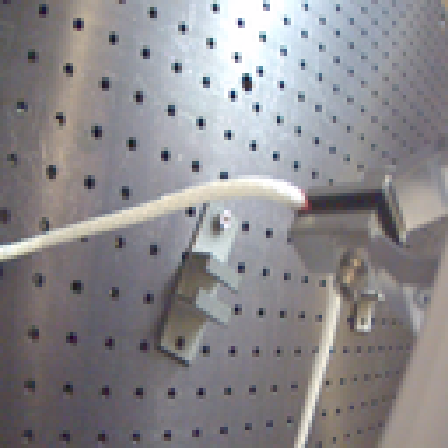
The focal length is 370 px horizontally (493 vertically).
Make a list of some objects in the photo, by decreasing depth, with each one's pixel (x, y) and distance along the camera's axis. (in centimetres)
1. gray metal bracket: [365, 306]; 38.1 cm
2. gray metal bracket: [204, 267]; 23.5 cm

